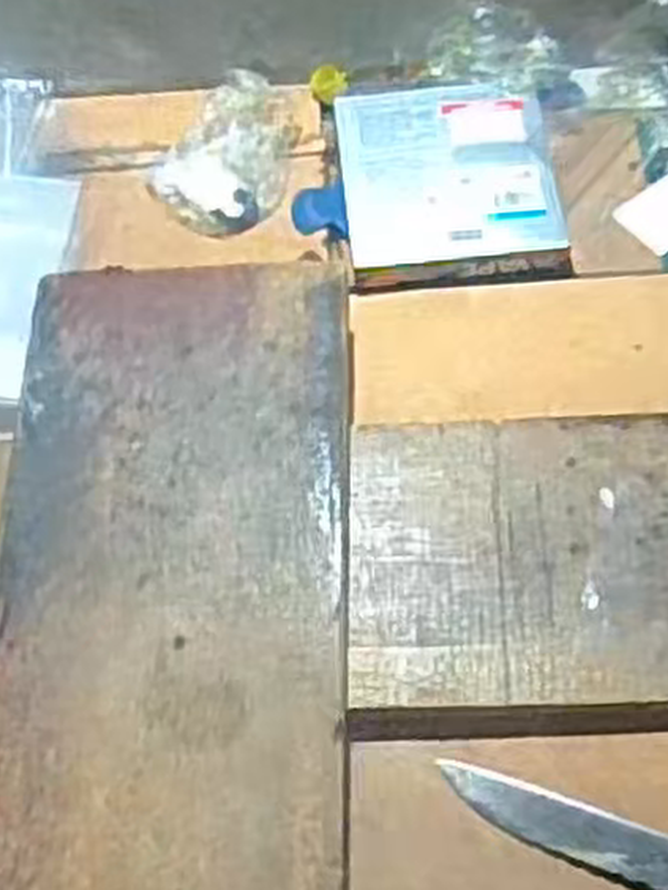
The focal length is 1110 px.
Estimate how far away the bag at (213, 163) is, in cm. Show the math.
Edges: (283, 92), (183, 223)
Real size ≈ 11.2 cm
Size in the image = √((283 − 183)² + (223 − 92)²) = 165 px
Distance = focal length × real size ÷ size in the image = 1110 × 11.2 ÷ 165 = 75.3 cm
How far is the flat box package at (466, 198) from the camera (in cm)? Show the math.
Edges: (344, 204), (557, 183)
Real size ≈ 13.9 cm
Size in the image = √((557 − 344)² + (204 − 183)²) = 214 px
Distance = focal length × real size ÷ size in the image = 1110 × 13.9 ÷ 214 = 72.1 cm
